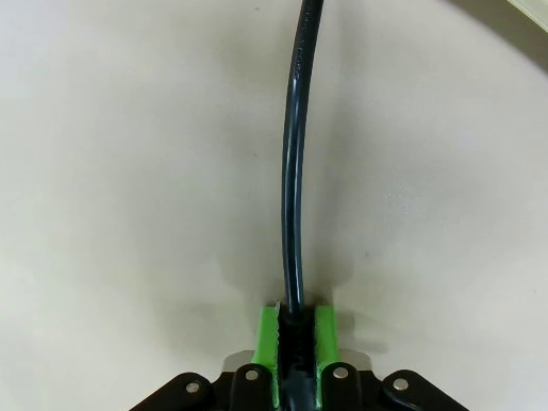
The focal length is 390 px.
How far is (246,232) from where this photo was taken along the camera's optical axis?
14.5 centimetres

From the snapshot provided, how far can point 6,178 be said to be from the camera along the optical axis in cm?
14.4

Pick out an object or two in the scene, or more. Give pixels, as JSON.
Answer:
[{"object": "cable", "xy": [293, 175]}]

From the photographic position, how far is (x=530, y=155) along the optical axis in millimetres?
128

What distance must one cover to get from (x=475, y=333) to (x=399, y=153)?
3.63 inches

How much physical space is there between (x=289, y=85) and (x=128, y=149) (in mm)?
65

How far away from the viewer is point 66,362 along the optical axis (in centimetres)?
17.1

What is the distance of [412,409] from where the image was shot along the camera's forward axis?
0.084m

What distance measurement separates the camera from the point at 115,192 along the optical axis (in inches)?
5.64

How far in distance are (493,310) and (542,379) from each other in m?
0.070

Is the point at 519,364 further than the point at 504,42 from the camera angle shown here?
Yes

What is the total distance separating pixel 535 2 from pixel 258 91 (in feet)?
0.304

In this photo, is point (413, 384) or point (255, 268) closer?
point (413, 384)

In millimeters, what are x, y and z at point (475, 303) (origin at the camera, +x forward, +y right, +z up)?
(148, 88, -42)

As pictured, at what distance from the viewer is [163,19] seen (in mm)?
124

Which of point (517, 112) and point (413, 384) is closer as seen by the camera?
point (413, 384)

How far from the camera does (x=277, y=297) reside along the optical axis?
0.152 metres

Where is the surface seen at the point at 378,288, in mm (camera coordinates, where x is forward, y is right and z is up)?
(148, 42, -33)
